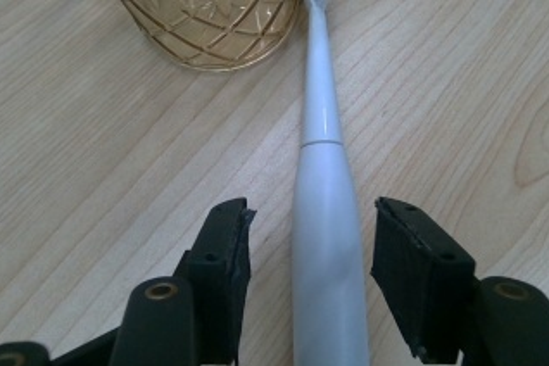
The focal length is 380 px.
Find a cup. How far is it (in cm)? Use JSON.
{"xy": [208, 30], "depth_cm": 13.1}
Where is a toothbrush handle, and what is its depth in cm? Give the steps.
Position in the image: (327, 259)
Endpoints: (294, 209), (356, 206)
Apparent size = √((356 − 294)² + (209 − 206)²) = 62 px
True size ≈ 2.2 cm
Depth = focal length × true size ÷ apparent size = 380 × 2.2 ÷ 62 = 13.5 cm
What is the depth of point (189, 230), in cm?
14.7
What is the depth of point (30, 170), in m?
0.152
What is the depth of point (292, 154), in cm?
15.1
